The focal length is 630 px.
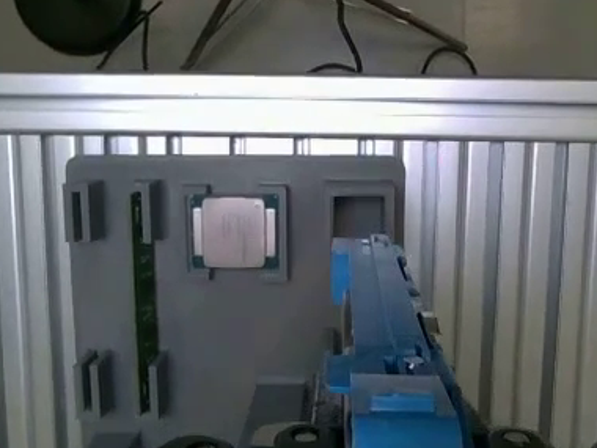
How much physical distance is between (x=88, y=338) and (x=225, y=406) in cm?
9.5

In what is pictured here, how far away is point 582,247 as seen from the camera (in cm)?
37.8

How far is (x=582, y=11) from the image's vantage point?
109.2 centimetres

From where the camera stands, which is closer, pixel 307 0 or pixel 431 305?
pixel 431 305

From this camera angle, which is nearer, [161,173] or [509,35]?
[161,173]

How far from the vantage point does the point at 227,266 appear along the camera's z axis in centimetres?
37.5

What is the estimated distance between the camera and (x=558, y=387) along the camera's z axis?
388 millimetres

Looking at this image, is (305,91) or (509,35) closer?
(305,91)

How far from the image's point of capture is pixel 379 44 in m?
1.10

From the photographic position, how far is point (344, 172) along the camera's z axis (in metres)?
0.38

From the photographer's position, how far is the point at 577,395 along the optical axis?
15.32 inches

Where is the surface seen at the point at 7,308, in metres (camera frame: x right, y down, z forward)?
(-0.184, 0.053, 0.403)

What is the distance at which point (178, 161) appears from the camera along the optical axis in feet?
1.25

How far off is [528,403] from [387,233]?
14.4 cm

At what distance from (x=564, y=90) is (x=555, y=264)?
0.11 metres

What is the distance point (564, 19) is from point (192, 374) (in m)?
1.01

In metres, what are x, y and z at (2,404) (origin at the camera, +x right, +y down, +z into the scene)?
(-0.190, 0.116, 0.411)

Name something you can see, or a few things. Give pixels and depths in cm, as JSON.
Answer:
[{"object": "grey fixture", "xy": [238, 286], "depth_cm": 38.6}]
